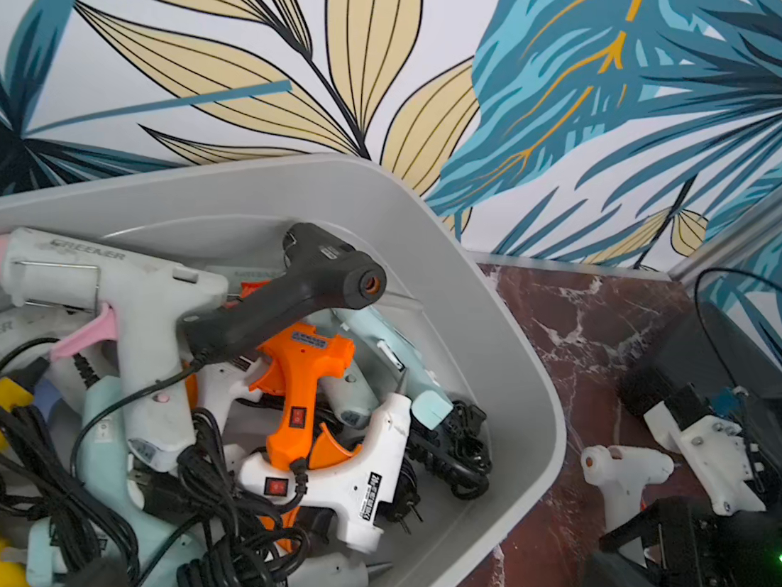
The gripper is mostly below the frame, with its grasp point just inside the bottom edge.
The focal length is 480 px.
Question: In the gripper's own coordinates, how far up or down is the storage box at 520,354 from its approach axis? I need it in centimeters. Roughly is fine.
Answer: down: 13 cm

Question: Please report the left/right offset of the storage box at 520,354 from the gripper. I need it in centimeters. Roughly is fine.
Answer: right: 14 cm

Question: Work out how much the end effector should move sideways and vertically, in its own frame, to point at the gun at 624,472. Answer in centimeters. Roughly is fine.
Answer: right: 24 cm, down: 23 cm

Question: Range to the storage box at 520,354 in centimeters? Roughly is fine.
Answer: 41 cm

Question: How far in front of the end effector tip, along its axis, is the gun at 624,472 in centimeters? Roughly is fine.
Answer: 26 cm

